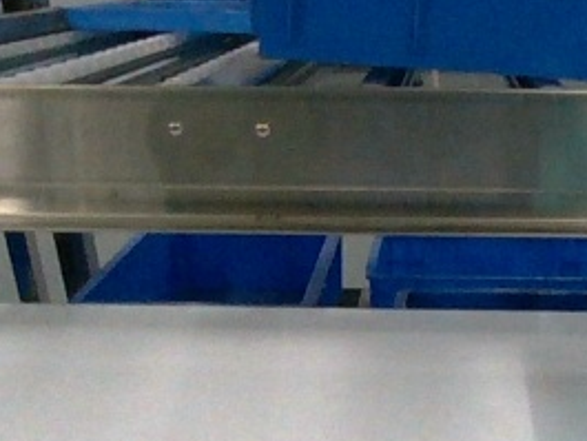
I need to know which of point (184, 49) and point (351, 36) is farther from the camera. -> point (184, 49)
I'd like the distance from the camera to point (56, 382). Round it. -> 25 inches
For the log: distance between point (56, 382) and point (240, 189)? Round it. -> 7 inches
In terms of distance to the camera, which is greater: point (136, 60) or point (16, 21)? -> point (16, 21)
Which one is closer to the lens, point (448, 7) or point (240, 189), in this image? -> point (240, 189)
